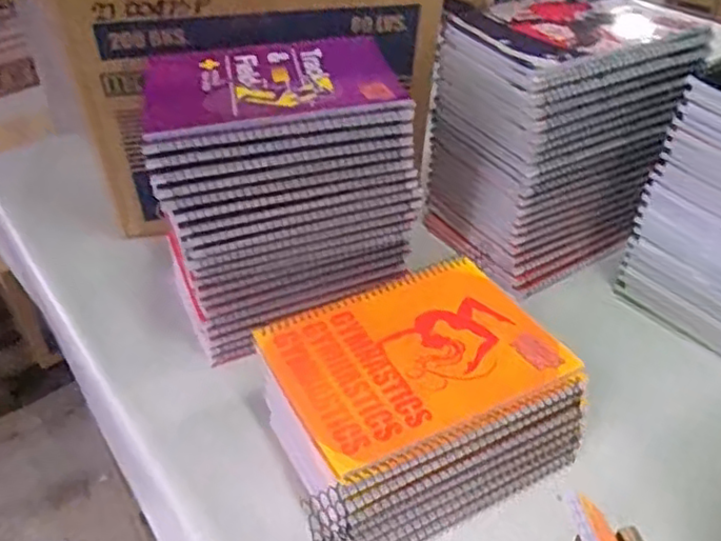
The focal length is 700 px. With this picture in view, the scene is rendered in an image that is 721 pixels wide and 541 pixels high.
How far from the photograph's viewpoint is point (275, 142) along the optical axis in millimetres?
511

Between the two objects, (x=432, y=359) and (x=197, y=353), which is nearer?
(x=432, y=359)

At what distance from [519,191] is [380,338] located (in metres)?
0.204

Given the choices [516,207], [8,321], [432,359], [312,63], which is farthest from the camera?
[8,321]

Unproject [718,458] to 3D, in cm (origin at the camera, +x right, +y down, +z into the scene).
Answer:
(27.8, 14.6, 54.1)

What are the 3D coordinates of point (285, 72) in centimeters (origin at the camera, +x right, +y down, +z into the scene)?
(-6.1, -16.2, 56.7)

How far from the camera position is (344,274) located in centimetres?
62.6

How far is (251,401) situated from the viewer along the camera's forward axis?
1.910 ft

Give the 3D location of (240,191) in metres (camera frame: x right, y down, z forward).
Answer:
(-0.091, -0.060, 0.526)

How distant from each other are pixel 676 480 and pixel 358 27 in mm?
456

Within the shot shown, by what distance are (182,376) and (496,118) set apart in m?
0.358

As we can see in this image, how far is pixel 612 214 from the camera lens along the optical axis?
0.693 meters

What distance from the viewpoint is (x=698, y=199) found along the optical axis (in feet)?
1.903

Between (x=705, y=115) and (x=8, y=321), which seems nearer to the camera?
(x=705, y=115)

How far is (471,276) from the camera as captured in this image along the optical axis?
1.910ft

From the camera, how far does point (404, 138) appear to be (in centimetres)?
53.6

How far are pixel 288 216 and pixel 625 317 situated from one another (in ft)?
1.105

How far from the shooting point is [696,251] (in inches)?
23.64

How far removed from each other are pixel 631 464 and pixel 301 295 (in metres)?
0.303

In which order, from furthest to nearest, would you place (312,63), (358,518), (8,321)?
(8,321) > (312,63) > (358,518)

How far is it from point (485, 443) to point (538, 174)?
25.5 centimetres

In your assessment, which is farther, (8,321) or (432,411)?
(8,321)

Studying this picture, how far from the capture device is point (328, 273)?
0.618 metres
